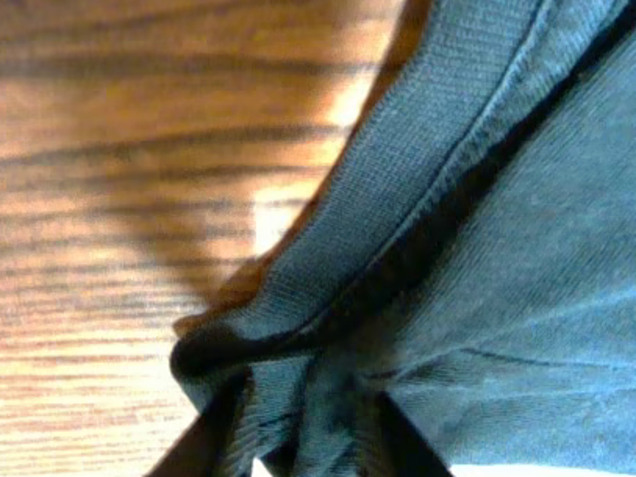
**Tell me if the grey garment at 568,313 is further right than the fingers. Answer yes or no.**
Yes

